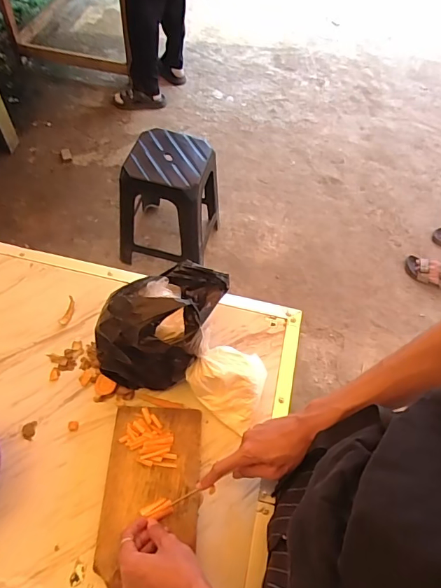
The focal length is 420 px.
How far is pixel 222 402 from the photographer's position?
67.0 cm

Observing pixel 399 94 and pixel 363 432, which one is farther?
pixel 399 94

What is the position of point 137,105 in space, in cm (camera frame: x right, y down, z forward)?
(-42.7, -97.1, 218.0)

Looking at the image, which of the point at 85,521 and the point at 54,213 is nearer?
the point at 85,521

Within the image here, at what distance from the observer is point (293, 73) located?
2483 millimetres

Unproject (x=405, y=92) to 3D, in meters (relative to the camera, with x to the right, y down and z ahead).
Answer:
(1.089, -1.188, 2.492)

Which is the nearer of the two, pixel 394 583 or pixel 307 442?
pixel 394 583

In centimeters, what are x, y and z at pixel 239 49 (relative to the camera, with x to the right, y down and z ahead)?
(11.8, -149.9, 259.5)

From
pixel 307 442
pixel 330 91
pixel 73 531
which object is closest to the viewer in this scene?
pixel 307 442

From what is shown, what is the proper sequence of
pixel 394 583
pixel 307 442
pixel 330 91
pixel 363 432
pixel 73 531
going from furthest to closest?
pixel 330 91 → pixel 73 531 → pixel 307 442 → pixel 363 432 → pixel 394 583

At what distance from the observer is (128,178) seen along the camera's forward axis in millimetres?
1376

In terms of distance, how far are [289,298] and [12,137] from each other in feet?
4.911

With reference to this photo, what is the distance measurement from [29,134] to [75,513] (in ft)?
6.492

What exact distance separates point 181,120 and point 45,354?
5.909 feet

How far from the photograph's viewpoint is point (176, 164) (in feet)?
4.564

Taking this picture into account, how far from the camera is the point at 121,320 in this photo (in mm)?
582

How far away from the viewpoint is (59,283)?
2.590ft

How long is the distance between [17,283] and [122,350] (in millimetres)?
307

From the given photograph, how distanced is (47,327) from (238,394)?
35.5 centimetres

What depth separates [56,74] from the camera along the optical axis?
7.496ft

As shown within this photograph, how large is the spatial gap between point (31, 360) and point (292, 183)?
1605mm

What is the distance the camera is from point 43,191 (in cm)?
186.5

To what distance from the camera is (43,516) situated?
597 millimetres
